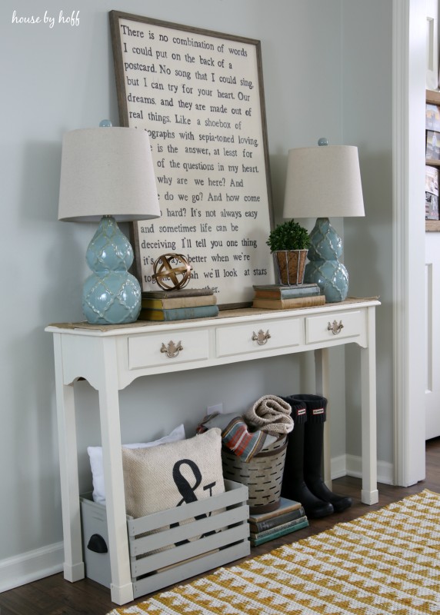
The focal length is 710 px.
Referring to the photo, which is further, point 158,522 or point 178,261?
point 178,261

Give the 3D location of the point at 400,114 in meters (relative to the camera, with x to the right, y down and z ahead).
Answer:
(0.74, -0.80, 2.92)

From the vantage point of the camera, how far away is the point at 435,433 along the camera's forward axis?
12.3 ft

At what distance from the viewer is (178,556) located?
2141mm

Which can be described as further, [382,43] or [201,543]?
[382,43]

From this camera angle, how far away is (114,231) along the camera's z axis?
2127 mm

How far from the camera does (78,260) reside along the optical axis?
2301mm

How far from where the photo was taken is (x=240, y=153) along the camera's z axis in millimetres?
2717

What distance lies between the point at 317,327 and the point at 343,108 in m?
1.14

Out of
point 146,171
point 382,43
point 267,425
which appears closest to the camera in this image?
point 146,171

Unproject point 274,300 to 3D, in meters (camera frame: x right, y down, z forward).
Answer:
(0.19, -0.02, 2.50)

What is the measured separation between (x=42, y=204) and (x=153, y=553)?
112 cm

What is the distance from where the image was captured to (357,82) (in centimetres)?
307

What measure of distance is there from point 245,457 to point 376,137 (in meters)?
1.49

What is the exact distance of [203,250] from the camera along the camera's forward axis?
2582 millimetres

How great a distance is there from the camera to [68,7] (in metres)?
2.26

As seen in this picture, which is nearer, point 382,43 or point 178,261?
point 178,261

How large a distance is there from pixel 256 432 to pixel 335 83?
163cm

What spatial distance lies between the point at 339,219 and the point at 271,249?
0.66 m

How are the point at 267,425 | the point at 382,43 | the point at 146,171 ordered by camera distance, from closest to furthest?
the point at 146,171
the point at 267,425
the point at 382,43

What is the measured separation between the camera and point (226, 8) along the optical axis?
8.89 feet

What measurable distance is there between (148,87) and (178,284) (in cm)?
71

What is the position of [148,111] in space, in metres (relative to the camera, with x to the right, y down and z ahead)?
(-0.25, -0.67, 2.43)
